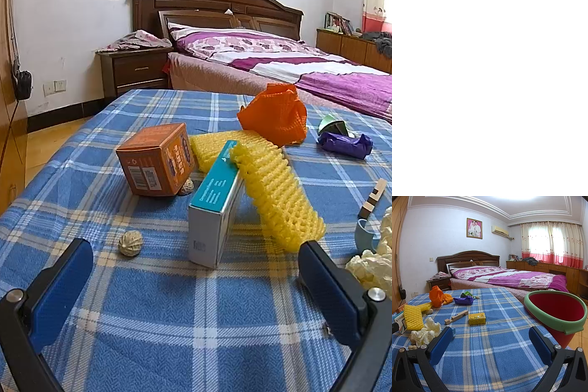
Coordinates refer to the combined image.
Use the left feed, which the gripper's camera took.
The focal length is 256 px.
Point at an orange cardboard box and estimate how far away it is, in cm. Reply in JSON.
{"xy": [159, 158], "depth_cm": 18.7}
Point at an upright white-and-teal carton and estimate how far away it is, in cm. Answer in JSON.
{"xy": [212, 223], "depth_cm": 13.5}
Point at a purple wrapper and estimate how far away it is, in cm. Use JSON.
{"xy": [345, 143], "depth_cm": 28.5}
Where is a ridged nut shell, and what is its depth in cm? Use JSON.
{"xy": [130, 244], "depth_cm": 15.9}
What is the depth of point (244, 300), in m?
0.137
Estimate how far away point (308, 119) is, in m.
0.401
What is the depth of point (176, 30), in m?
1.740
